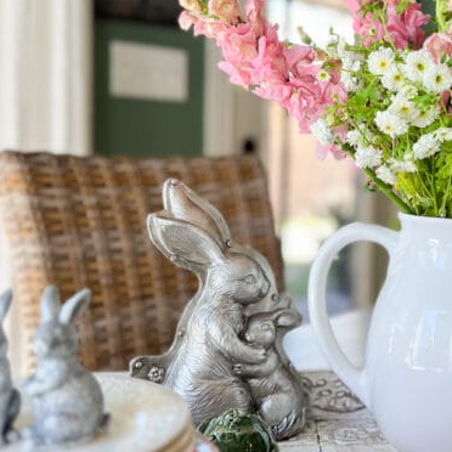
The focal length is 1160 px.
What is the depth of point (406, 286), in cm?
94.6
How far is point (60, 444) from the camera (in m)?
0.668
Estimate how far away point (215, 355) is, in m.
0.954
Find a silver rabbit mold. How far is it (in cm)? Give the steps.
Position in the image: (225, 322)
Edges: (176, 179), (276, 436)
Size in pixels = √((276 - 176)² + (436 - 179)²) = 276 px
Actual size ≈ 23.0 cm
Depth = focal length × actual size / size in pixels = 1160 × 23.0 / 276 = 96.7 cm
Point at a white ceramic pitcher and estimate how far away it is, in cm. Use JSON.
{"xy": [428, 326], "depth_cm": 91.8}
